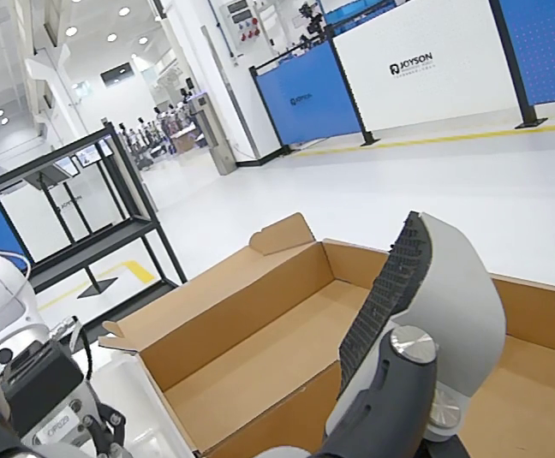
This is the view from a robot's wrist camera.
Check: the spot at x=36, y=59 nearer than 1000cm to camera?
(A) Yes (B) No
(A) Yes
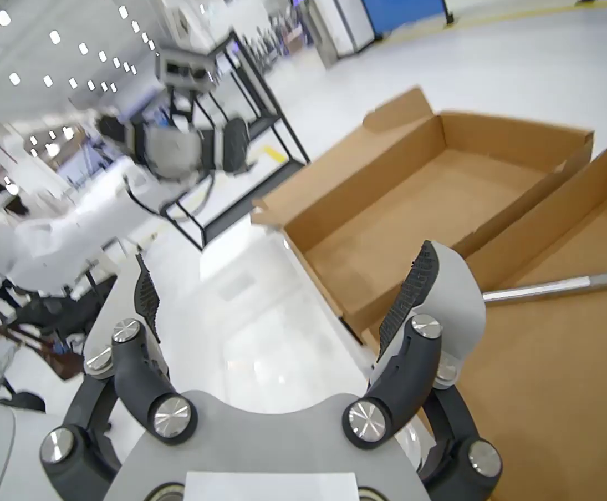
Check: the rod located at x=567, y=283 nearer than 10cm to camera?
(A) No (B) Yes
(A) No
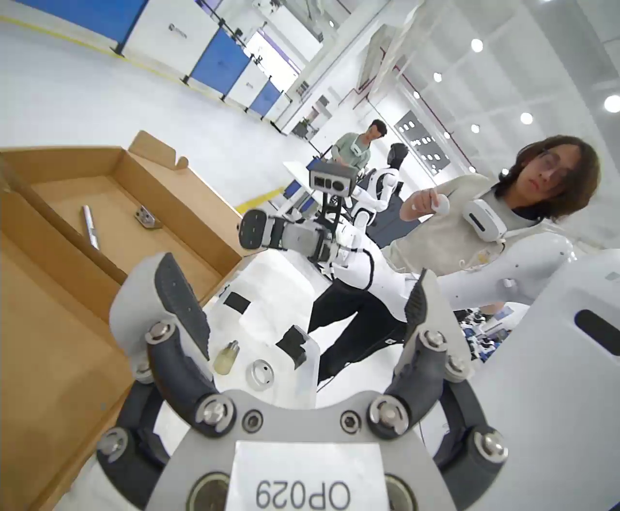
Check: the cylinder located at x=227, y=356 nearer than 20cm to camera?
(A) Yes (B) No
(B) No
